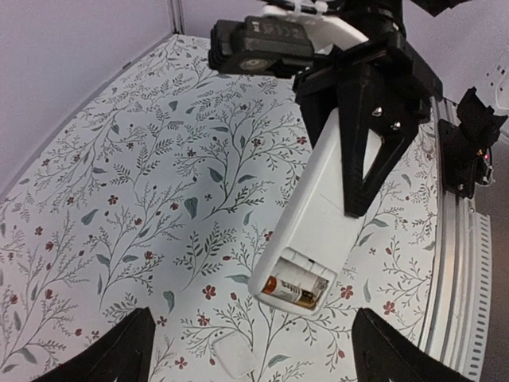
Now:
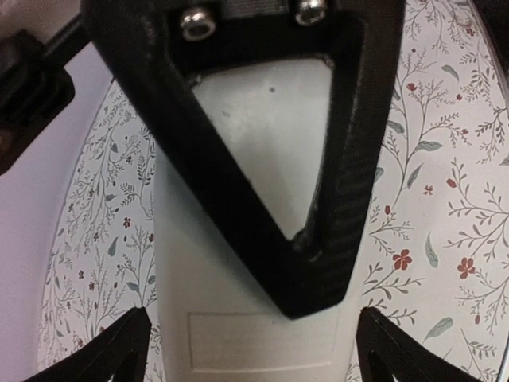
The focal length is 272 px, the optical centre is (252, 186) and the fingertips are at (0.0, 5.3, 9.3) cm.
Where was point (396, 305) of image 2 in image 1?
[338, 322]
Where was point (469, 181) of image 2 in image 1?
[400, 253]
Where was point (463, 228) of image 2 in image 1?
[390, 282]
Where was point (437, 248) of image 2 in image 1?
[371, 290]
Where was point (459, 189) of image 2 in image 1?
[392, 256]
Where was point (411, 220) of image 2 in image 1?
[357, 267]
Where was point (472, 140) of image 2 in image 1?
[408, 228]
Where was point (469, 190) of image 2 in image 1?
[399, 259]
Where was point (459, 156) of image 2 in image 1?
[397, 235]
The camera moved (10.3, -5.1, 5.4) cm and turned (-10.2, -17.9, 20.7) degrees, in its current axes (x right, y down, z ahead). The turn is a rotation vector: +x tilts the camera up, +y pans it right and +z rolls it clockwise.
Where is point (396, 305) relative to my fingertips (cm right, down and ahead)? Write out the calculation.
Same point in image 1: (338, 322)
Lens distortion: significant, but it mostly cancels in the depth
With the camera's turn undone = (338, 322) rotated by (10.2, 17.9, -20.7) degrees = (477, 227)
Parallax in x = 477 − 396 = 81 px
Pixels from centre = 477 − 252 = 225 px
Depth = (focal length × move right − pixels from centre × move ahead) ÷ parallax = (272 × 10.3 − 225 × 5.4) ÷ 81 = (2801.6 − 1215) ÷ 81 = 1586.6 ÷ 81 = 19.6 cm
Right of the camera ≈ 12.5 cm
Down from the camera ≈ 10.2 cm
From the fingertips = (right, down, depth) − fingertips = (12.5, 10.2, 19.6) − (0.0, 5.3, 9.3) = (12.5, 4.9, 10.3) cm
If I closed now, would that point be between the fingertips? no
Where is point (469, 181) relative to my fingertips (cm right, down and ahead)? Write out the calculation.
Same point in image 1: (400, 253)
Lens distortion: too large to triangulate
Estimated depth ≈ 20.1 cm
Right of the camera ≈ 20.7 cm
Down from the camera ≈ -0.5 cm
From the fingertips = (right, down, depth) − fingertips = (20.7, -0.5, 20.1) − (0.0, 5.3, 9.3) = (20.7, -5.8, 10.8) cm
If I closed now, would that point be between the fingertips? no
